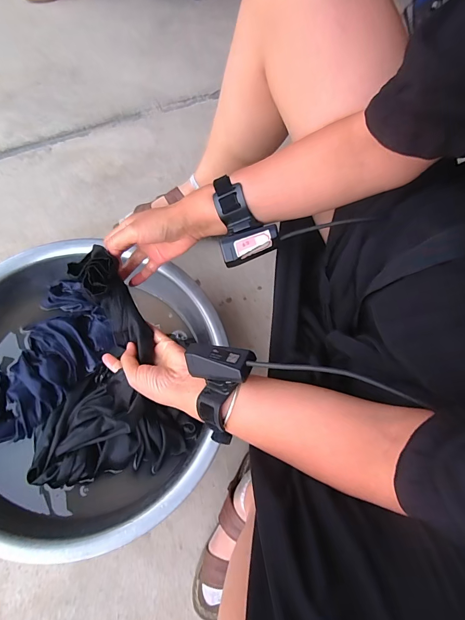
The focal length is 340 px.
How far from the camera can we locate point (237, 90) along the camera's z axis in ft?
1.54

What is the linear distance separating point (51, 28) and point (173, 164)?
2.084 ft

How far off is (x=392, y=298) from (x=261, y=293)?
378 millimetres

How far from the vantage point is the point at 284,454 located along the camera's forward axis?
32.3 centimetres

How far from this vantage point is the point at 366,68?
1.213ft

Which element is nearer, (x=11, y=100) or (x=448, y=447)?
(x=448, y=447)

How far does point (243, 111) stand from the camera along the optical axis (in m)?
0.48

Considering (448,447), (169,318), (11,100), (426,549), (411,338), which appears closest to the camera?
(448,447)

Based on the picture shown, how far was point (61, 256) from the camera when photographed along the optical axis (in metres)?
0.58

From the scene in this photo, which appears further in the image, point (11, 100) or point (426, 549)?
point (11, 100)

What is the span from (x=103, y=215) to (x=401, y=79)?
0.63m

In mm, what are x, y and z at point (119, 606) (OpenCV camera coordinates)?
(-170, 446, 495)

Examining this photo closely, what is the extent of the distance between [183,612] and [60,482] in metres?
0.27

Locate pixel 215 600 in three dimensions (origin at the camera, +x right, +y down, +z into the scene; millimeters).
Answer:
(-25, 417, 481)

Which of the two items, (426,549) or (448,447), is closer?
(448,447)

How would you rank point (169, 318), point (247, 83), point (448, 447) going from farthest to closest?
point (169, 318)
point (247, 83)
point (448, 447)

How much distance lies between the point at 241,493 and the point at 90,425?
0.796 ft

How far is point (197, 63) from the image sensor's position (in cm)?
102.5

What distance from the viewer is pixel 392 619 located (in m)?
0.21

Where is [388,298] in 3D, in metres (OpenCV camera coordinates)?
(0.159, -0.011, 0.364)

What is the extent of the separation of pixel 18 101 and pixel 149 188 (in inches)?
18.04

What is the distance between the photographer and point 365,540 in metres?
0.26

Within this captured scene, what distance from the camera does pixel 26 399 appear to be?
51.2 cm
